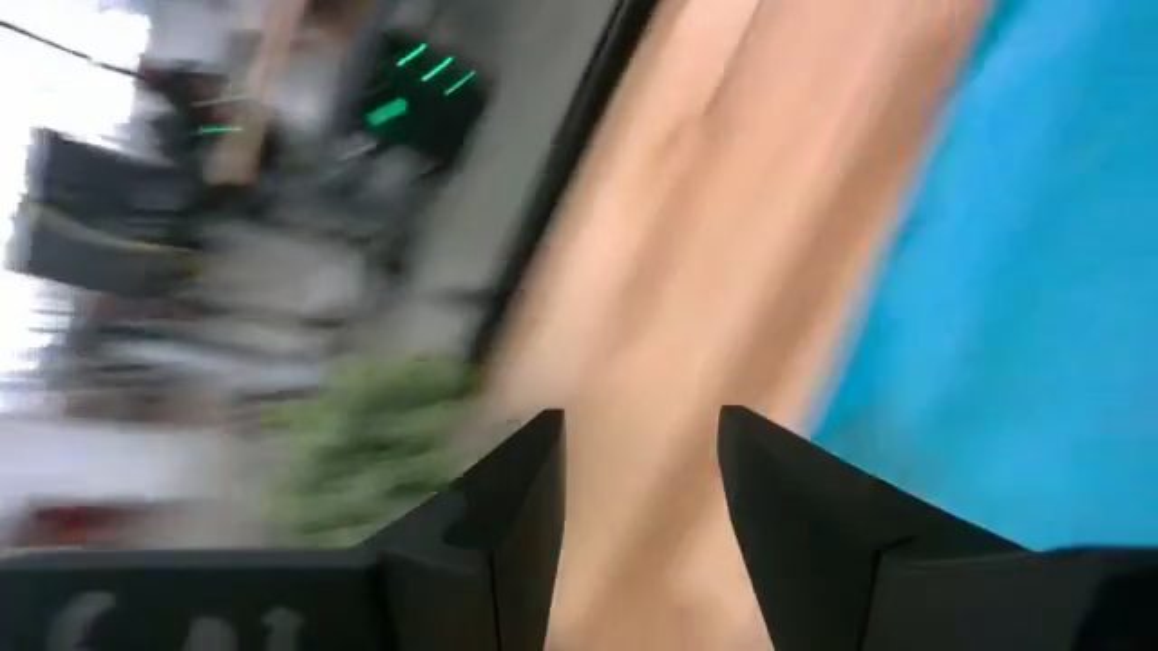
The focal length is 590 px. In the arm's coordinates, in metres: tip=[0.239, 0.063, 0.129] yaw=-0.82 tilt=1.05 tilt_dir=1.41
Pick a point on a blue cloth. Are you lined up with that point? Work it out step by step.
Blue cloth: pixel (990, 413)
Where the gripper would land if it went straight down: (928, 500)
Error right in the image ≈ 0.026 m
Error up in the image ≈ 0.025 m
Image right, in the arm's axes = (cos(yaw), sin(yaw)) = (cos(-0.82), sin(-0.82)) = (0.682, -0.731)
Image up, in the arm's axes = (-sin(yaw), cos(yaw)) = (0.731, 0.682)
Move = error right × image right + error up × image up = 0.026 × (0.682, -0.731) + 0.025 × (0.731, 0.682) = (0.036, -0.002) m
Goal = tip + move = (0.239, 0.063) + (0.036, -0.002) = (0.275, 0.061) m
Distance to move = √(0.036² + (-0.002)²) = 0.036 m
Lined up (within 0.02 m)? 0.036 ≥ 0.02, so no
